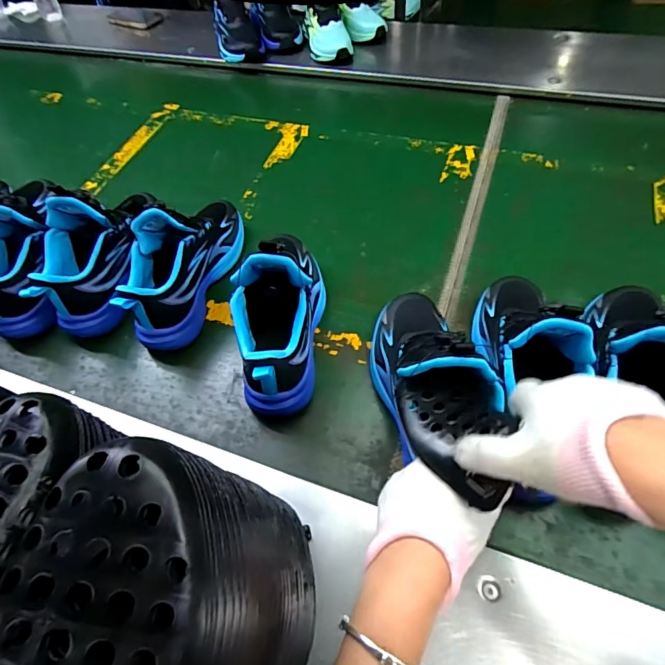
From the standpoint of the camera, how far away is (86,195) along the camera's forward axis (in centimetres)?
55.6

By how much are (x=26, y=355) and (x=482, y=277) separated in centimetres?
61.9

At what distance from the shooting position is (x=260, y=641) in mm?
260

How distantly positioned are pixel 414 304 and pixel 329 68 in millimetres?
707

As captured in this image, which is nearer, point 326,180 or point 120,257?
point 120,257

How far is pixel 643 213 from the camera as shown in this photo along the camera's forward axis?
672 millimetres

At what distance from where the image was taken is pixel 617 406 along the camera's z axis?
269 mm

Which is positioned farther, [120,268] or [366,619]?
[120,268]

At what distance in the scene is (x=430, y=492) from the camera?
0.340 metres

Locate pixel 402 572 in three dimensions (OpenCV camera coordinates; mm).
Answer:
(46, 156, 304)

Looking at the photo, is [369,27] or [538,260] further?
[369,27]

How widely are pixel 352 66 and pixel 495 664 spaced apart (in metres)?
1.044

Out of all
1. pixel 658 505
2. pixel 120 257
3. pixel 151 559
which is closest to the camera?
pixel 151 559

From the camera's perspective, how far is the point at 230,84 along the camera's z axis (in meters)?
1.033

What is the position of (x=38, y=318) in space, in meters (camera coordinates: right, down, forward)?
(-0.394, -0.020, 0.592)

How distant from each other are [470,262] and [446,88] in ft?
1.608

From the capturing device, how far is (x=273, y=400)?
1.546ft

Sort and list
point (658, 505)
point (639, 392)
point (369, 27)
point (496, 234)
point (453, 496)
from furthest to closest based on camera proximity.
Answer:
point (369, 27), point (496, 234), point (453, 496), point (639, 392), point (658, 505)

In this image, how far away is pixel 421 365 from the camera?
0.380 meters

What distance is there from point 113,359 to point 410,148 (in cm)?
59.7

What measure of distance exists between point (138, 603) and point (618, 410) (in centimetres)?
26.0

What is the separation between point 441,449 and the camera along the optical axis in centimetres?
34.8

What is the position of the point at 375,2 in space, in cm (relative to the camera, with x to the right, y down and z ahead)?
(14.6, -113.1, 151.5)
